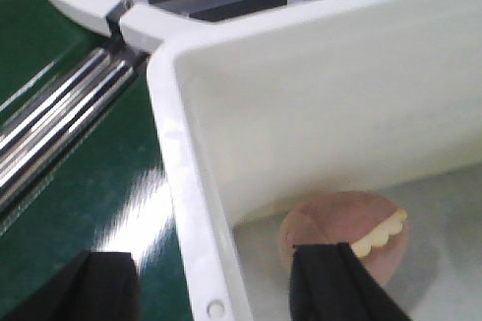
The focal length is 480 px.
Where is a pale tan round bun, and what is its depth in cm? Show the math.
Location: (358, 218)
Edges: (281, 226), (406, 242)
Span in the image = sqrt((406 - 281)**2 + (242 - 226)**2) = 126 px
Physical span ~ 8.5 cm
Distance from the camera = focal length * physical span / span in the image = 480 * 8.5 / 126 = 32.4 cm
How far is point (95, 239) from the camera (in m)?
0.421
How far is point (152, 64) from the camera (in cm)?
21.7
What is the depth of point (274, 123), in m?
0.273
